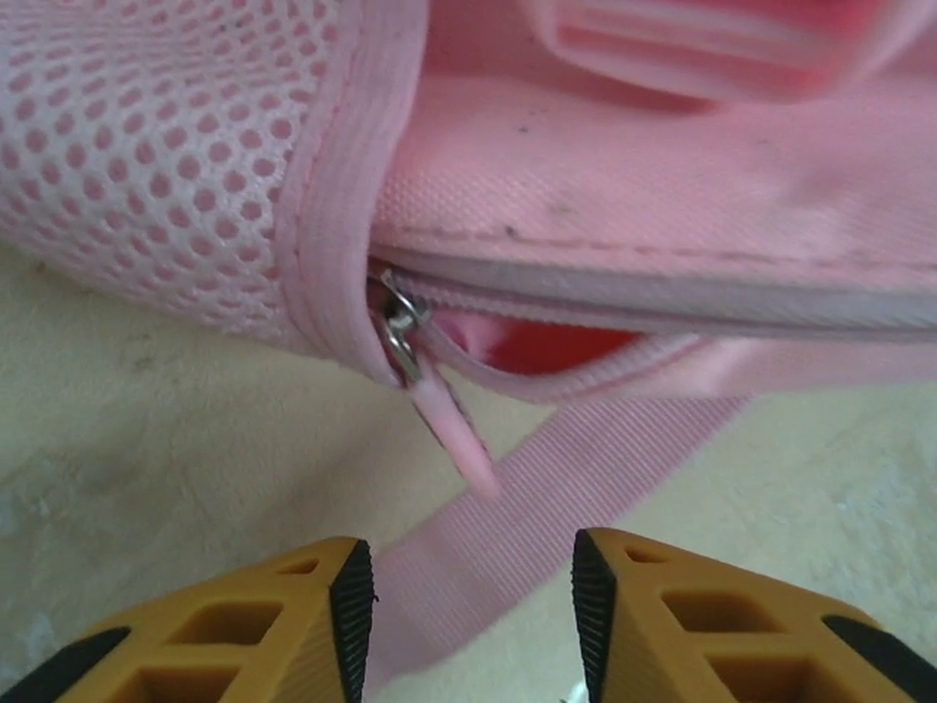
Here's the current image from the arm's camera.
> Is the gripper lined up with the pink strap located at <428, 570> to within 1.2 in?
no
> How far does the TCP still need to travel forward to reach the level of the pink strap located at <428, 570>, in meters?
0.036 m
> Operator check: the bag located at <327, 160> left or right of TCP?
left
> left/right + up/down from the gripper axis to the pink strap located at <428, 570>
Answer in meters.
left 0.010 m, down 0.043 m
